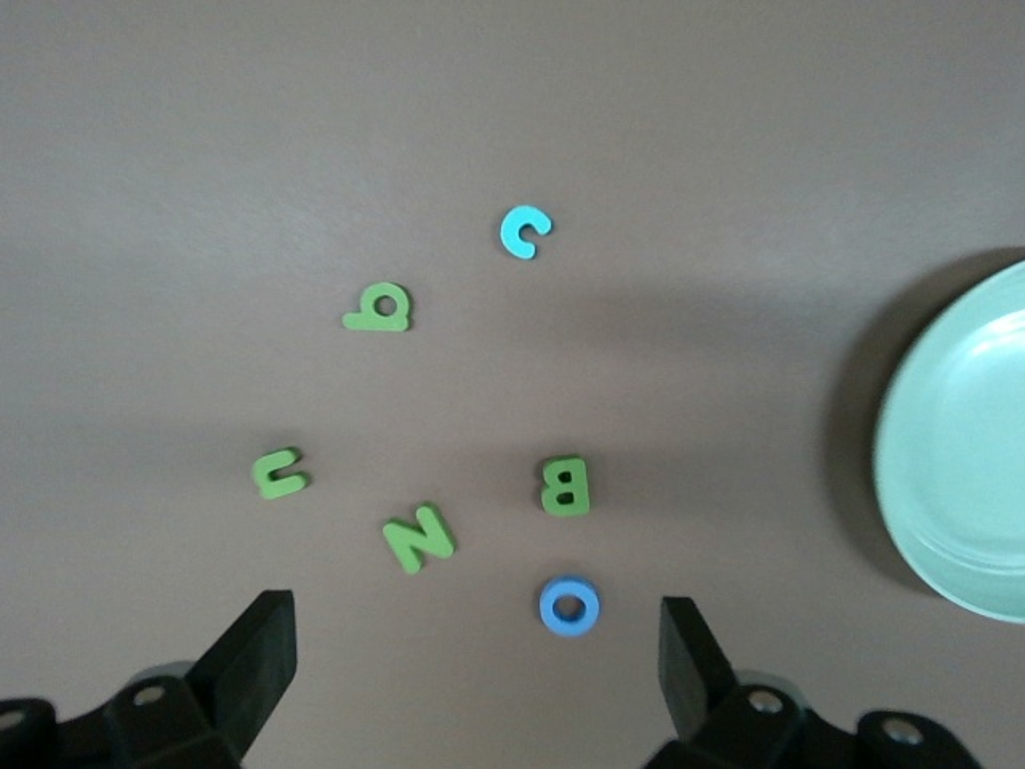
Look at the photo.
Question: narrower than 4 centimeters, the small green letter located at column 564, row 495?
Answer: Yes

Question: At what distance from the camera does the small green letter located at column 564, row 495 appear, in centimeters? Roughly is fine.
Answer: 34

